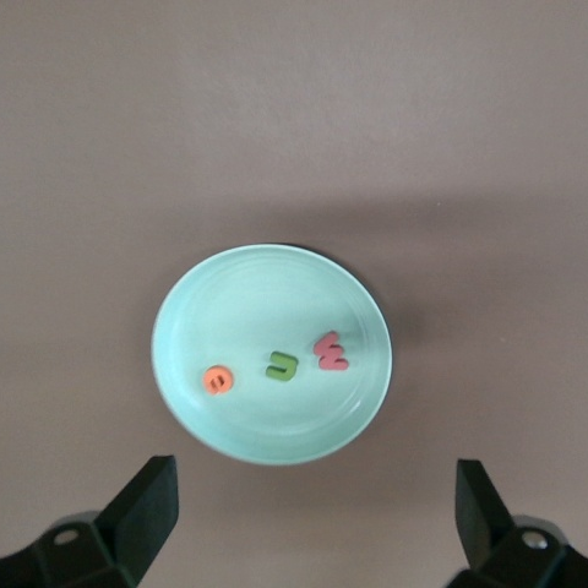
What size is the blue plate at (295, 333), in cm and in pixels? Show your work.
Physical span ≈ 19.8 cm
Edge pixels: (152, 354), (391, 354)
Apparent span = 391 − 152 = 239 px
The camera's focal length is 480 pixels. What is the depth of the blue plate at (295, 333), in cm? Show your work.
Depth = focal length × physical span / apparent span = 480 × 19.8 / 239 = 39.8 cm
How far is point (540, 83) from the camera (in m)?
0.357
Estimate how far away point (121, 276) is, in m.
0.402
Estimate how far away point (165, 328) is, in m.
0.390
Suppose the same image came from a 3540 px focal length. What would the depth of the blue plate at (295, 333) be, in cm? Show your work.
Depth = focal length × physical span / apparent span = 3540 × 19.8 / 239 = 293.3 cm
